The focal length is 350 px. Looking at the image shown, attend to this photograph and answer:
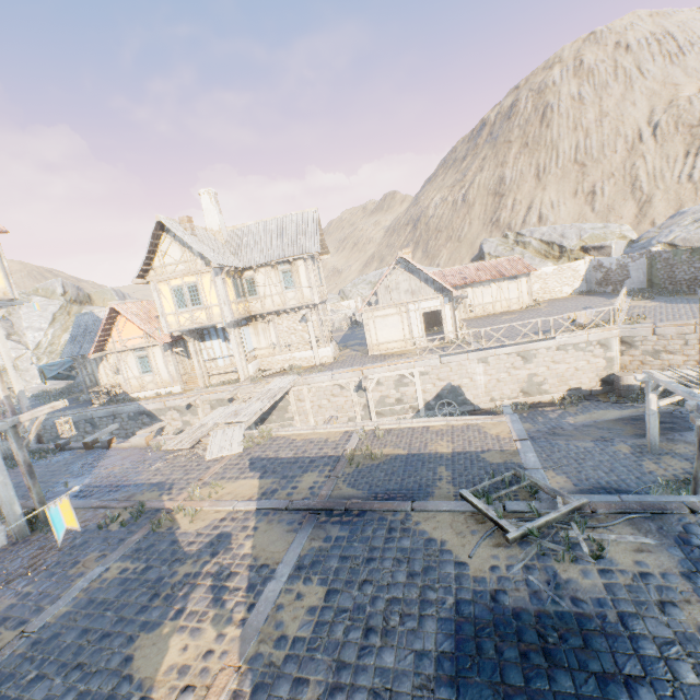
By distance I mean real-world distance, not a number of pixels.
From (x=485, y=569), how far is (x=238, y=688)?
149 inches

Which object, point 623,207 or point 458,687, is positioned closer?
point 458,687

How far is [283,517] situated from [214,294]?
589 inches

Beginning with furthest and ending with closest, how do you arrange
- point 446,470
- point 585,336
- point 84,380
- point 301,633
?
point 84,380, point 585,336, point 446,470, point 301,633

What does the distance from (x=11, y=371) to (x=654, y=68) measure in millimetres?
98191

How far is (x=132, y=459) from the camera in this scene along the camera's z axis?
1278 cm

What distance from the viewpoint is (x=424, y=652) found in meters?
4.46

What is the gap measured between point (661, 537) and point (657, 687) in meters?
2.47

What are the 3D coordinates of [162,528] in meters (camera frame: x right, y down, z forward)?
(-4.39, 4.19, 8.20)

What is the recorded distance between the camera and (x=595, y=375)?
18.5 m

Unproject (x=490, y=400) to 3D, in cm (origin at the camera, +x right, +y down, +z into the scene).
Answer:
(774, 280, 1928)

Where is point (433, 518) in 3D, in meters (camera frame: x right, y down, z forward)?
(1.63, 3.29, 6.82)

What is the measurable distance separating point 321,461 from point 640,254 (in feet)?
101

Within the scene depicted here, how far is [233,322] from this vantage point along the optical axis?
21.4 m

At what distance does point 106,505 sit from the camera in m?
9.66

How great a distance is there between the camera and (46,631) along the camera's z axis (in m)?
5.90

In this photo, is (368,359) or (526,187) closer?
(368,359)

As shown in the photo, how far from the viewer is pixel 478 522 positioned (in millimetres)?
6512

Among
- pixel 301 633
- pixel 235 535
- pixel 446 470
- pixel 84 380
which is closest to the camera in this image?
pixel 301 633

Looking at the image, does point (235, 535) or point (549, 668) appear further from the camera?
point (235, 535)

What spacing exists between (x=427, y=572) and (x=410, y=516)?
1390 mm

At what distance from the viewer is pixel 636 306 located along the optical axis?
73.3 feet

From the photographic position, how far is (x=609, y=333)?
17891mm
